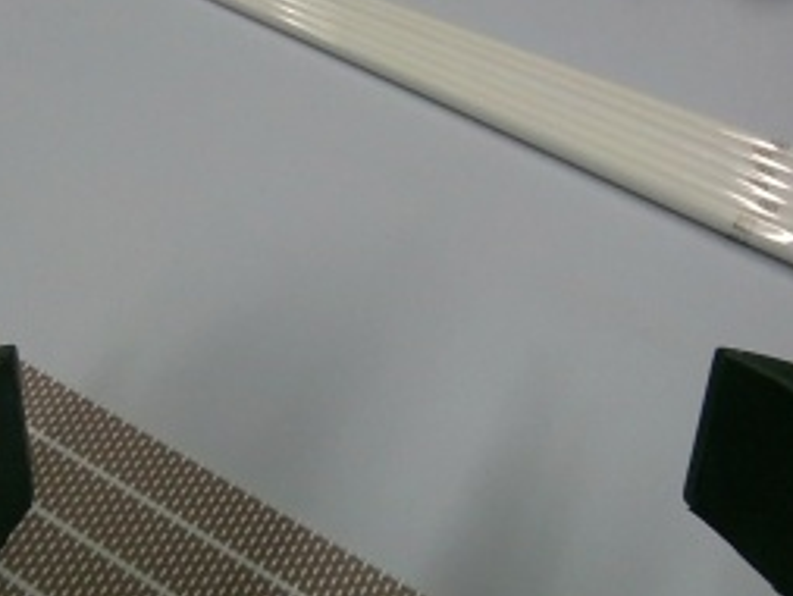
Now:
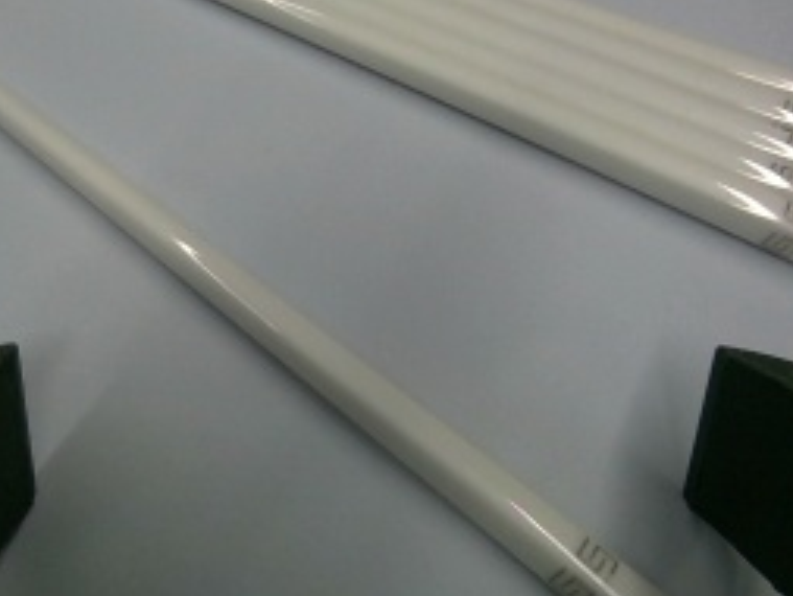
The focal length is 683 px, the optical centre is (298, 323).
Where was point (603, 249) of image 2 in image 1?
[659, 224]
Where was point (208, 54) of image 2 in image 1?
[409, 107]
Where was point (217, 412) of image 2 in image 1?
[456, 296]
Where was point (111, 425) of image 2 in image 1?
[396, 300]
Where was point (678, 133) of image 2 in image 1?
[697, 163]
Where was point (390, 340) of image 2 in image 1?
[546, 264]
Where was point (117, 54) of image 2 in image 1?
[352, 103]
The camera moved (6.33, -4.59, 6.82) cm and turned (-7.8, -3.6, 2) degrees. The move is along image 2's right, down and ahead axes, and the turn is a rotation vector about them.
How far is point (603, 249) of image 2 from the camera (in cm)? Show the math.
Match in image 1: (659, 224)
Lens distortion: small
With the camera's turn undone = (659, 224) rotated by (7.8, 3.6, -2) degrees = (723, 107)
Shift in y = 107 - 249 = -142 px
Pixels from centre = 107 - 323 = -216 px
Depth = (focal length * move down - pixels from centre * move ahead) / shift = (683 * (-4.59) - (-216) * 6.82) / (-142) = (-3134.97 - (-1473.12)) / (-142) = -1661.85 / (-142) = 11.7 cm
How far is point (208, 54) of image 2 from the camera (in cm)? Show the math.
Match in image 1: (409, 107)
Lens distortion: small
With the camera's turn undone = (409, 107) rotated by (7.8, 3.6, -2) degrees = (451, -9)
Shift in x = 451 - 208 = 243 px
Pixels from centre = 451 - 298 = 153 px
Depth = (focal length * move right - pixels from centre * move ahead) / shift = (683 * 6.33 - 153 * 6.82) / 243 = (4323.39 - 1043.46) / 243 = 3279.93 / 243 = 13.5 cm
